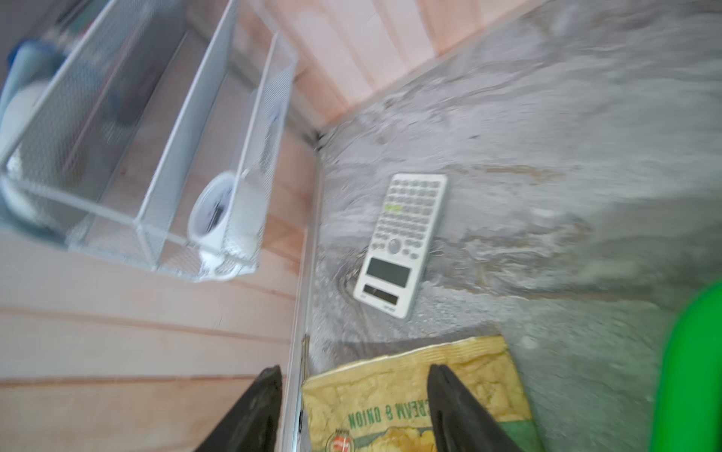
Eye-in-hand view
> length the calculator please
16.4cm
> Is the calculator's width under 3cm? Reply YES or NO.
NO
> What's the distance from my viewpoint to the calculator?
29.4cm
